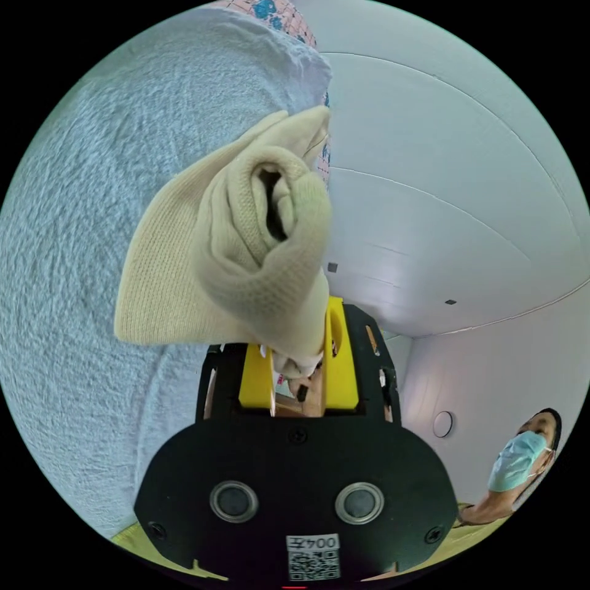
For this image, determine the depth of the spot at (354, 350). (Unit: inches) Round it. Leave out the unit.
3
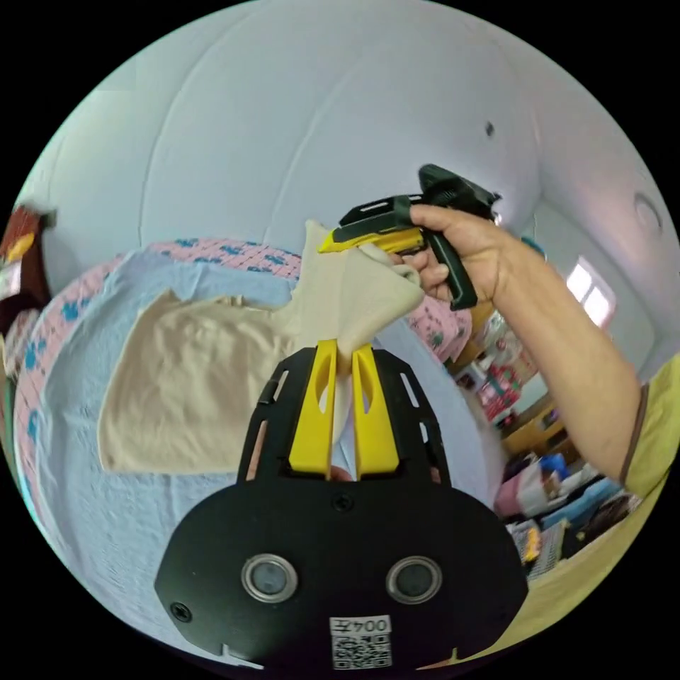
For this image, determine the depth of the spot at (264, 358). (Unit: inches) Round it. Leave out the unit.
14
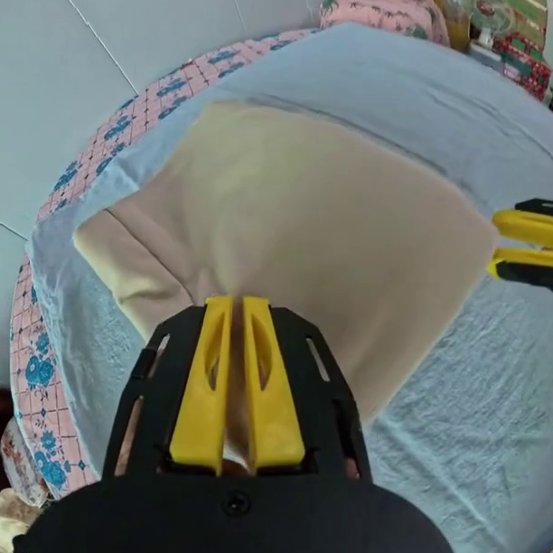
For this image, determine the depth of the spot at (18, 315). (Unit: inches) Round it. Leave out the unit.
14
